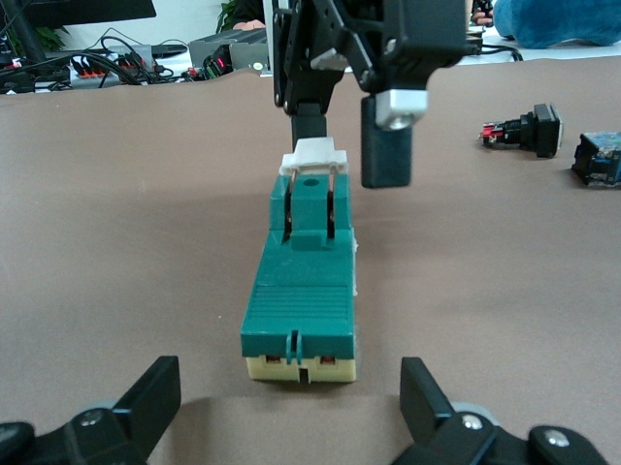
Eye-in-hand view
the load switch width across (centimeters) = 4.3
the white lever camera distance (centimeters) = 21.4
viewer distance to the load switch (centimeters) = 16.0
